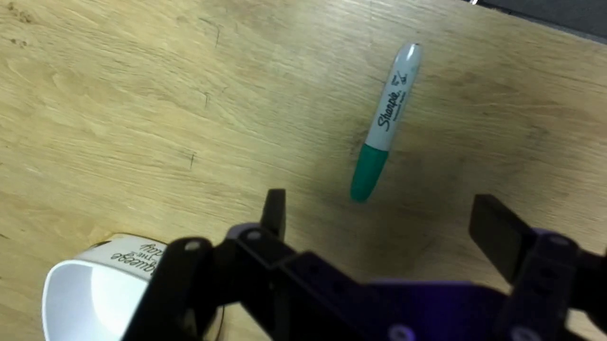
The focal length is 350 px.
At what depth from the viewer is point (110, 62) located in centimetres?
32.1

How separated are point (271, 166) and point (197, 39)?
5.05 inches

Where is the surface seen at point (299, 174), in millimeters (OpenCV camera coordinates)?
(-6, 2, 326)

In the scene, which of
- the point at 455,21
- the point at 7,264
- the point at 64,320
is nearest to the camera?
the point at 455,21

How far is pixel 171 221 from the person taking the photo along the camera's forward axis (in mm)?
371

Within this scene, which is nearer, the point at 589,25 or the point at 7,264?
the point at 589,25

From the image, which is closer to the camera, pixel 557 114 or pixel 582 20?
pixel 557 114

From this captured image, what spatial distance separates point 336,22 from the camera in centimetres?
27.6

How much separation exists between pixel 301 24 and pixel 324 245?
0.676 feet

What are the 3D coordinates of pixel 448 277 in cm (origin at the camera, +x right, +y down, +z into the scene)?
(13.7, 10.2, 33.7)

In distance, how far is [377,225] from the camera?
1.085 feet

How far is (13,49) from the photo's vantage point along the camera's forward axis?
0.334m

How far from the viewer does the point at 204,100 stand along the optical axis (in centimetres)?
31.7

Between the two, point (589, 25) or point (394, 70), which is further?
point (589, 25)

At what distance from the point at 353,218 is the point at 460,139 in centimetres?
11.8

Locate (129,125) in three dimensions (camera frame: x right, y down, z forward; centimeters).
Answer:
(-17.2, -4.5, 34.0)

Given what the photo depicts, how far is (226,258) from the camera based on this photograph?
0.372ft

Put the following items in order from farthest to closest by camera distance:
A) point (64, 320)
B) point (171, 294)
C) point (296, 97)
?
point (64, 320)
point (296, 97)
point (171, 294)

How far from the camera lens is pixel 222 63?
0.994 ft

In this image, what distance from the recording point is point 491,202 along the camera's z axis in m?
0.145

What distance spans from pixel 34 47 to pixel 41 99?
0.050 meters

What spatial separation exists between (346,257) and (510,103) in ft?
0.656

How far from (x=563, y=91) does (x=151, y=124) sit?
0.353 metres
